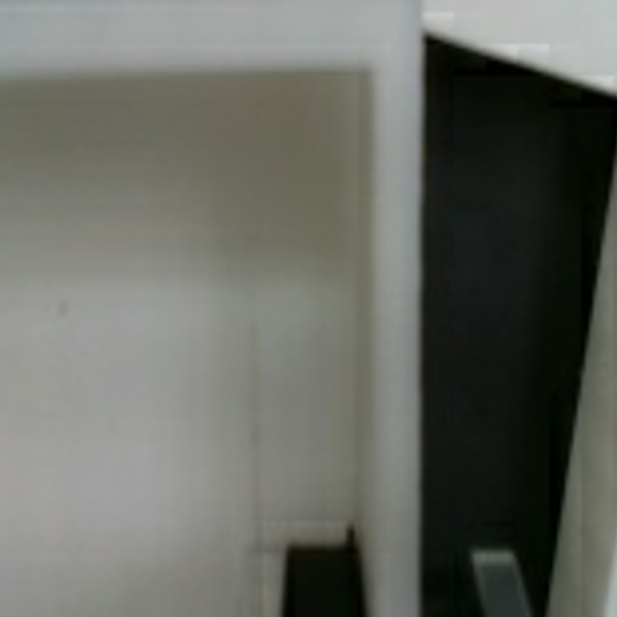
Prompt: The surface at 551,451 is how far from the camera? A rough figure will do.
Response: 19 centimeters, roughly.

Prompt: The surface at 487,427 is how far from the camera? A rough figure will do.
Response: 18 centimeters, roughly.

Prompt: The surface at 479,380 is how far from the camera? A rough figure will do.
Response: 18 centimeters, roughly.

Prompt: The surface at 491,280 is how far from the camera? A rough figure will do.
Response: 18 centimeters, roughly.

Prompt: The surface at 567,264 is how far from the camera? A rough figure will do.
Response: 18 centimeters, roughly.

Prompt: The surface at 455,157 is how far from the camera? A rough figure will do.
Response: 17 centimeters, roughly.

